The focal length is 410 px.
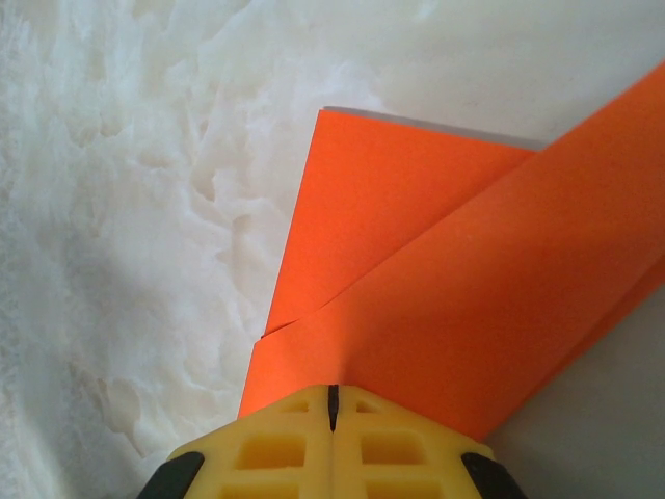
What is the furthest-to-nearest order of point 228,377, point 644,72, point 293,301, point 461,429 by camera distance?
point 228,377, point 293,301, point 461,429, point 644,72

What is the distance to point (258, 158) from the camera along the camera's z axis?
0.369 ft

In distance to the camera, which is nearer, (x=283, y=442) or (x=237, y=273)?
(x=283, y=442)

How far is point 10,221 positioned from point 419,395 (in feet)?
0.973

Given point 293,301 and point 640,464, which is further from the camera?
point 293,301

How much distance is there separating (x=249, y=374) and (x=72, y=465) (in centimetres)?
16.5

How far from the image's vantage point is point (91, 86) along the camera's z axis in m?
0.179

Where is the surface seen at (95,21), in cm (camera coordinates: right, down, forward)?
(-10.3, -10.1, 17.5)

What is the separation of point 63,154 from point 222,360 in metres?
0.152

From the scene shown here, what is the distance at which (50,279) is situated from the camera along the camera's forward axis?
0.221m

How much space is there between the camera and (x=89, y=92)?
0.181m

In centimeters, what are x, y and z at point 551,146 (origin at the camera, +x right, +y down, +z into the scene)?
(3.6, -1.8, 6.7)

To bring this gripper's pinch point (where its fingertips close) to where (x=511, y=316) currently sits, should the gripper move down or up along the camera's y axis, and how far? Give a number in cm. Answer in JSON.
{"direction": "up", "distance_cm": 2.4}

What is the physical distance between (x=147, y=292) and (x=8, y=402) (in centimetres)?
21.9

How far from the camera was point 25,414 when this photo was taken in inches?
10.15

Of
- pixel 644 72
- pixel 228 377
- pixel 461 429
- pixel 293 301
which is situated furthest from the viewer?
pixel 228 377

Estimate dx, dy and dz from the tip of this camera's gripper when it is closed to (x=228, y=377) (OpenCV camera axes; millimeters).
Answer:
(-33, 2, 31)

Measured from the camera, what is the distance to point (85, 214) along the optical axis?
18.8 cm

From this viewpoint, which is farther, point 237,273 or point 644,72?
point 237,273

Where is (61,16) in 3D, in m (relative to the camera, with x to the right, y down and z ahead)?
(-0.133, -0.117, 0.198)

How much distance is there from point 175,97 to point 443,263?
0.110 m

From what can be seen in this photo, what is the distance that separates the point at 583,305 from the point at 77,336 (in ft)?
0.707

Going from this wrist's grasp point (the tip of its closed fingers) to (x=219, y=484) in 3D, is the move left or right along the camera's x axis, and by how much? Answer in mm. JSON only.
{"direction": "left", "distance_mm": 17}

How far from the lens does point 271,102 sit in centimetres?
10.8

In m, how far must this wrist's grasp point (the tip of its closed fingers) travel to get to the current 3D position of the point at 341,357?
0.012

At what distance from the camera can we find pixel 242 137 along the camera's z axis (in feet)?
0.381

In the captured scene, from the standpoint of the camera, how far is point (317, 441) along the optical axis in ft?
0.223
